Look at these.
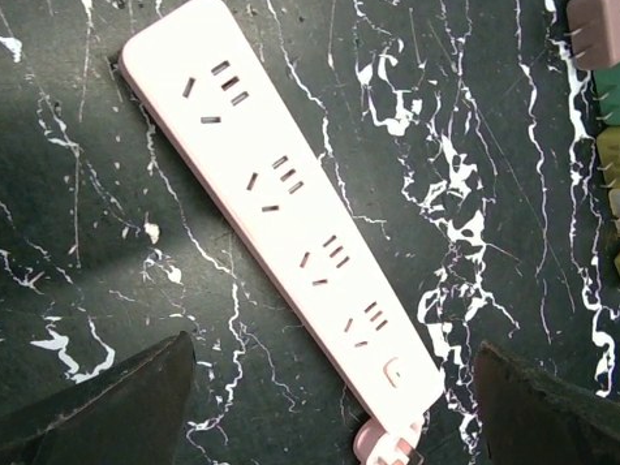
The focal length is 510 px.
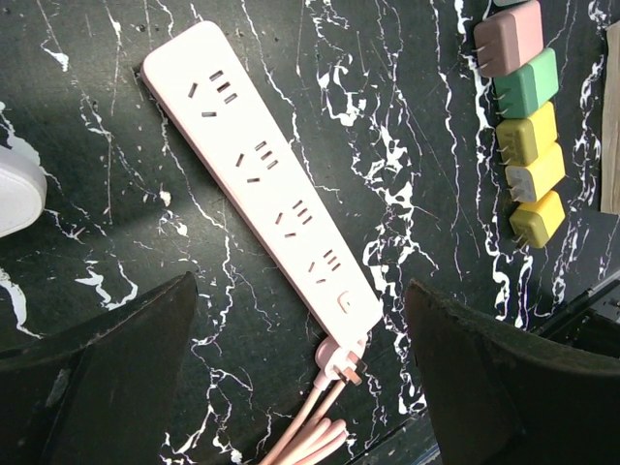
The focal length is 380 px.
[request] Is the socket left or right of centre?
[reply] left
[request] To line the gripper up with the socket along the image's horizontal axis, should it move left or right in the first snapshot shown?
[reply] left
